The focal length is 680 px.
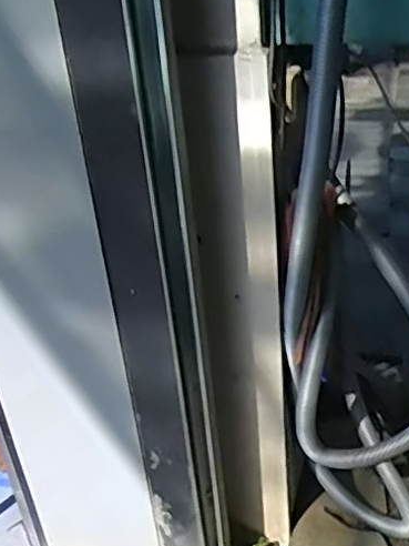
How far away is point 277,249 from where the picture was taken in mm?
1198

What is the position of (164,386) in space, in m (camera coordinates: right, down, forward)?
(-0.075, 0.216, 1.303)

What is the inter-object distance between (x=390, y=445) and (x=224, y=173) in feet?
2.280

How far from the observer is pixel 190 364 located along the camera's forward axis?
1.278 metres

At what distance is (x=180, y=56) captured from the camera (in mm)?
1010

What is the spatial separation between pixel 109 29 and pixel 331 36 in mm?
304

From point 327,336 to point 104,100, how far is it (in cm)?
58.5

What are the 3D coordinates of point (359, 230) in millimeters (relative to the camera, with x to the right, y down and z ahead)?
(287, -79, 1251)

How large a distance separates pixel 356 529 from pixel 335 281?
0.674 meters

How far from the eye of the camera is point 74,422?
1.524 m

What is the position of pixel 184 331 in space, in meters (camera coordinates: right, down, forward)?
(-0.037, 0.108, 1.277)

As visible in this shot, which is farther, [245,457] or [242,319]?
[245,457]

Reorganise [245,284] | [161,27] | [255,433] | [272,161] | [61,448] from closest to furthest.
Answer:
[161,27] < [272,161] < [245,284] < [255,433] < [61,448]

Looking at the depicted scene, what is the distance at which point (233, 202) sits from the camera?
45.22 inches

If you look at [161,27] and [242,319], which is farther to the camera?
[242,319]

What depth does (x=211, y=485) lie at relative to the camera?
55.94 inches

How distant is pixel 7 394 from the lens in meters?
1.479

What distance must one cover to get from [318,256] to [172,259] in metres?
0.255

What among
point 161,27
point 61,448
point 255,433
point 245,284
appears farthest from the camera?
point 61,448

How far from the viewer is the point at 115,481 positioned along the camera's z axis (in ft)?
5.256

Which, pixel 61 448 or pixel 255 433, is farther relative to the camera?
pixel 61 448

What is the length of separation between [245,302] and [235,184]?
9.61 inches

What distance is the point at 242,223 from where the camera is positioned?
3.838 ft
